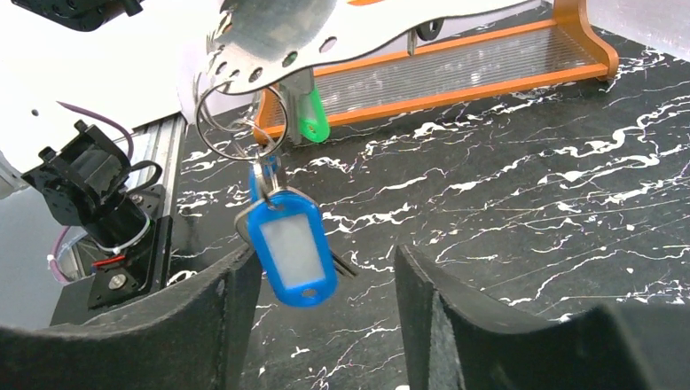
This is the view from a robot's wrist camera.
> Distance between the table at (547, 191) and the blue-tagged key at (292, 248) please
Around 35.8 centimeters
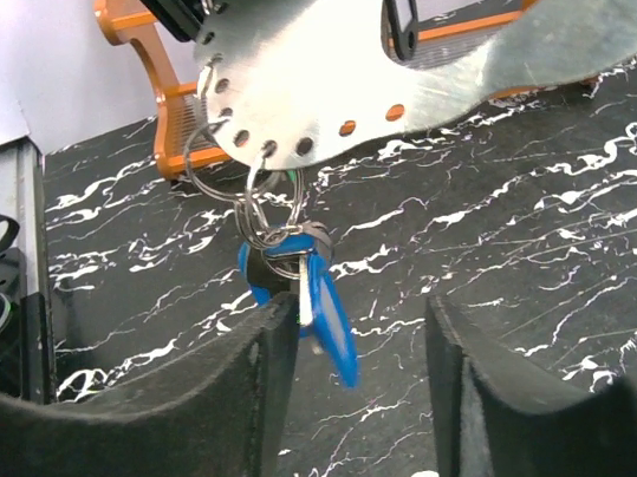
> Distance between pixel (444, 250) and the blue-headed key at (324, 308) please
Around 31.1 centimeters
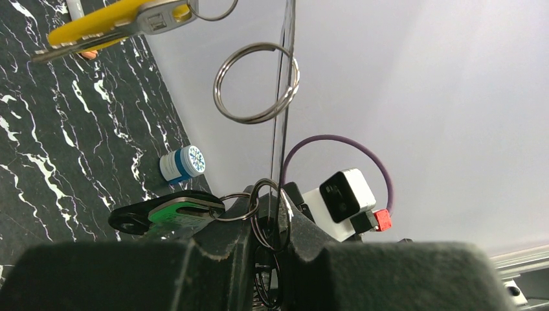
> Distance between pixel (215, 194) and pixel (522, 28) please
Around 83.4 centimeters
